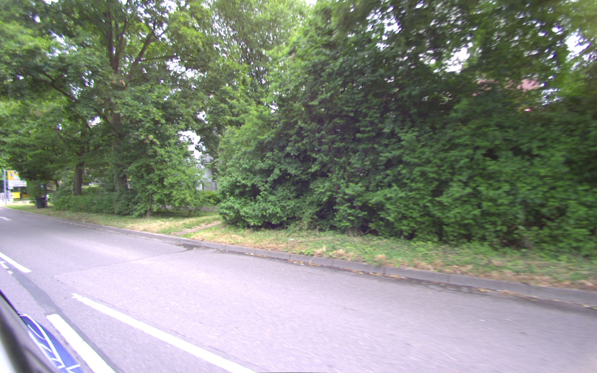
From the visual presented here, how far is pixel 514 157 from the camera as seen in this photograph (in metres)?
5.30

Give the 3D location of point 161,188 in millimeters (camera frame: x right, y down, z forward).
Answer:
(-5377, 122, 12576)

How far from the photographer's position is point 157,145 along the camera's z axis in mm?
12327

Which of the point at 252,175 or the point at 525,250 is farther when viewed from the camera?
the point at 252,175

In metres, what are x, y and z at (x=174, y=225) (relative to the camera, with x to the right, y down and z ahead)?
(-4.48, 1.45, 11.68)

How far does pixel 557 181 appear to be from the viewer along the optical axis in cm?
494

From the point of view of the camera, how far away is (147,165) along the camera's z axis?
12594 millimetres

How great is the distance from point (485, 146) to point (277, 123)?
4920mm

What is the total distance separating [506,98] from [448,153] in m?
1.35

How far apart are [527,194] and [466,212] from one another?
93cm

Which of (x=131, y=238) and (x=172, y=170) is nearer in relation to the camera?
(x=131, y=238)

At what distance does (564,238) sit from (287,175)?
6.29 metres

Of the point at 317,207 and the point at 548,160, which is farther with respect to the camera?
the point at 317,207

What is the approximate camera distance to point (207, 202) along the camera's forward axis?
14.4m

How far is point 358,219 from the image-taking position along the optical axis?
7.26m

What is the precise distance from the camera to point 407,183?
679cm

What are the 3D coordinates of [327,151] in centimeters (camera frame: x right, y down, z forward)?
(85, -84, 783)

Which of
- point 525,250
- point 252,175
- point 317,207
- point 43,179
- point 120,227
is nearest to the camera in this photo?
point 525,250

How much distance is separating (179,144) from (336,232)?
8256 mm

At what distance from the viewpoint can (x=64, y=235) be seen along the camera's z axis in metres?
11.5

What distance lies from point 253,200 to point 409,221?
4.51 metres

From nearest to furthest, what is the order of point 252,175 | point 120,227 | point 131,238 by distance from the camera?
point 252,175
point 131,238
point 120,227

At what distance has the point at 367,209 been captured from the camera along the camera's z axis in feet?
24.8
